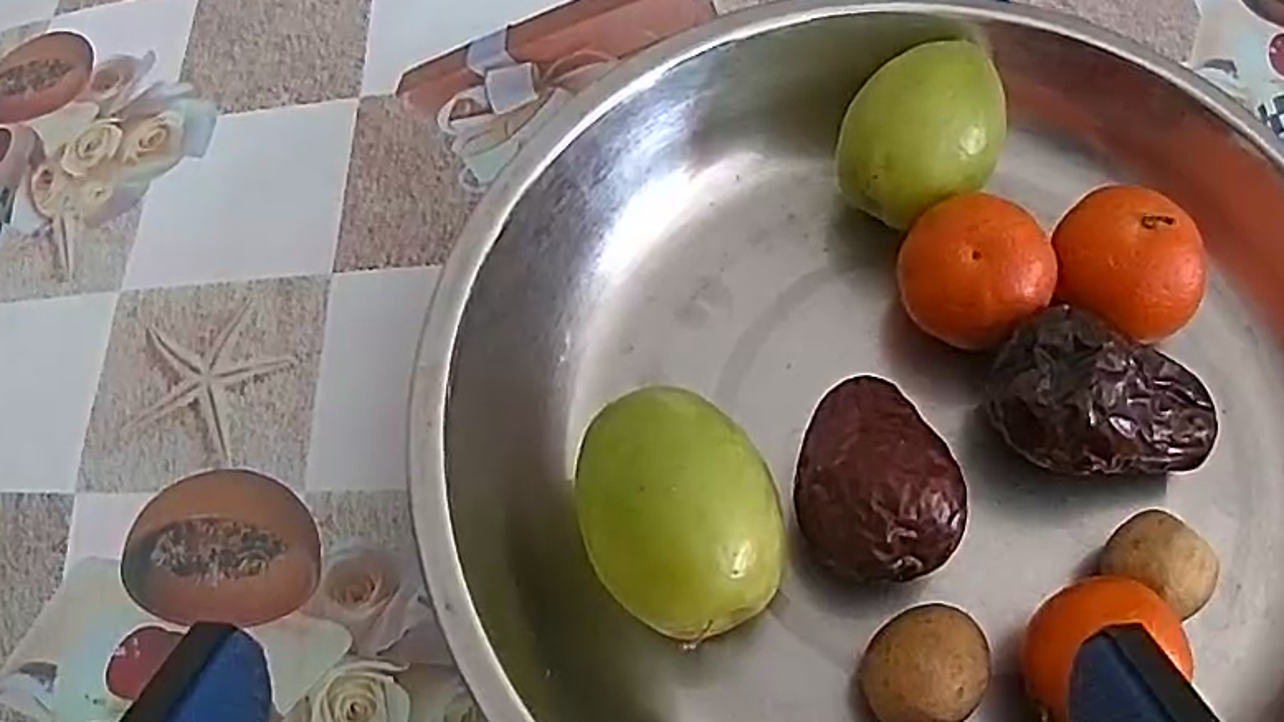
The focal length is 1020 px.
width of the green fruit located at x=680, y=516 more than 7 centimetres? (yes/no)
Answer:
no
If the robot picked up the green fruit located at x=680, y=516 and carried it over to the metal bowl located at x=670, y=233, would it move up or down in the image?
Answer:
up
